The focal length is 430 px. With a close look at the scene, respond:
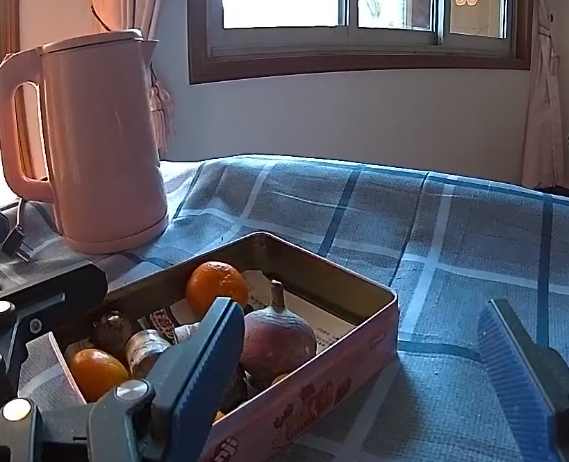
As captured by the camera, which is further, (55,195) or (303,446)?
(55,195)

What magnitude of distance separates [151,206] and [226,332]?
1.253 ft

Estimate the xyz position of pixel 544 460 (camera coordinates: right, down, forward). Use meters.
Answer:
(0.049, 0.048, 0.065)

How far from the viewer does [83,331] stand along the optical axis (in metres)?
0.282

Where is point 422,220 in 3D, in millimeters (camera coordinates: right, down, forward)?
(134, -10, 403)

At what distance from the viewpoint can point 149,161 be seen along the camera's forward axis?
0.458 meters

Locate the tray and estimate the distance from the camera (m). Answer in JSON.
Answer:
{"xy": [298, 410], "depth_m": 0.219}

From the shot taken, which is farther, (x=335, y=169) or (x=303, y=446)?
(x=335, y=169)

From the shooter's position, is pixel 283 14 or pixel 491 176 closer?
pixel 283 14

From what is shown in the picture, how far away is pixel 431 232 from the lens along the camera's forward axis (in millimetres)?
392

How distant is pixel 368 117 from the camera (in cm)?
151.5

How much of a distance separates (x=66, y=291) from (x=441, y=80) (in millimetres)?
1807

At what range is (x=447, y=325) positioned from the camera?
0.295 metres

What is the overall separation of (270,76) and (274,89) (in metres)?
0.045

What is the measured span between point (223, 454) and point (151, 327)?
149 mm

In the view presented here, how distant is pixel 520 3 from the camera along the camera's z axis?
5.791ft

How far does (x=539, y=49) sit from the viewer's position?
185.8cm

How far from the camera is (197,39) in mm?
1112
